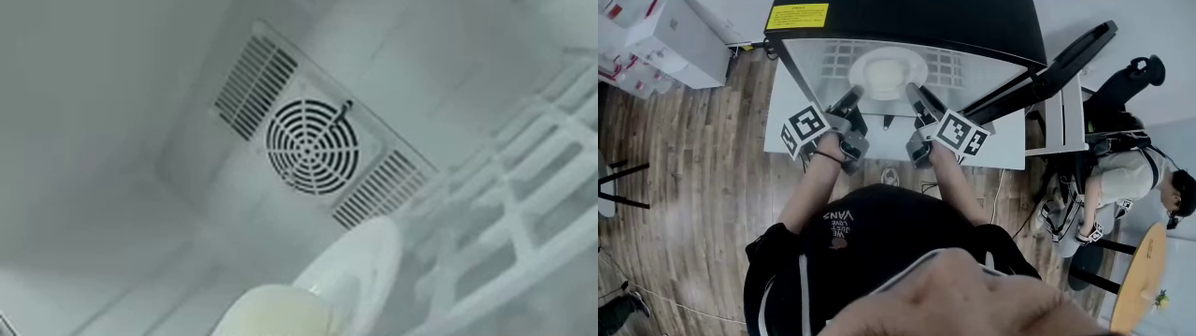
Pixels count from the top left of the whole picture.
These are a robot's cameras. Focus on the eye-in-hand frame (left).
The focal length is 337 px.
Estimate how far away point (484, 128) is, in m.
0.228
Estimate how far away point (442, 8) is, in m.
0.207
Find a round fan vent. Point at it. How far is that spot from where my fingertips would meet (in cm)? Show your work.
Where the fingertips would meet: at (318, 331), depth ≈ 10.7 cm
Round fan vent: at (303, 142), depth ≈ 26.8 cm
Ahead = object depth − fingertip depth = 26.8 − 10.7 = 16.1 cm
Right of the fingertips ≈ -2.2 cm
Down from the fingertips ≈ -7.7 cm
Distance = √(ahead² + right² + down²) = √(16.1² + (-2.2)² + (-7.7)²) = 18.0 cm
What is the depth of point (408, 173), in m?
0.259
